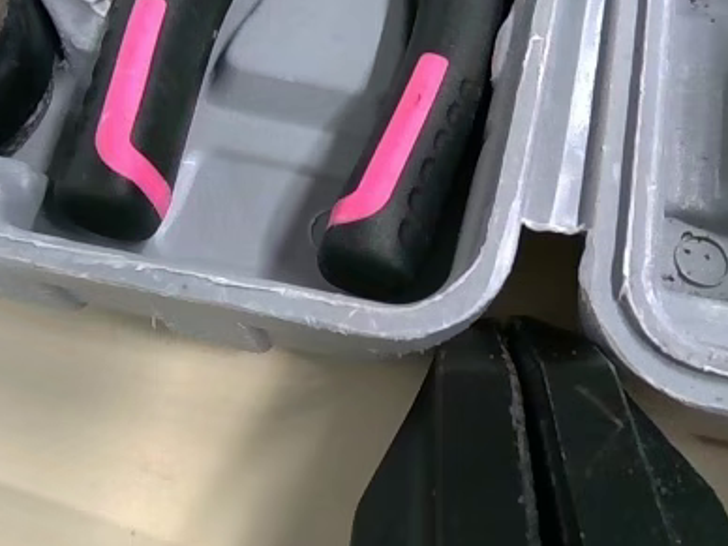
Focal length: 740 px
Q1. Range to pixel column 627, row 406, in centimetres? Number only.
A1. 6.8

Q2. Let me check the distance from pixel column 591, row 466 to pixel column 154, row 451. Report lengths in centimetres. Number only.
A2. 6.5

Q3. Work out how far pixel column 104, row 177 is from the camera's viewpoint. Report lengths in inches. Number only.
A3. 3.8

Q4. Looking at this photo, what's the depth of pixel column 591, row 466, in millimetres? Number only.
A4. 62

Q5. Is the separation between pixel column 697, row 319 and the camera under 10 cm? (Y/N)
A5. Y

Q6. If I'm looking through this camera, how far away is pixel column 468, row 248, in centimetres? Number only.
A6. 8.1

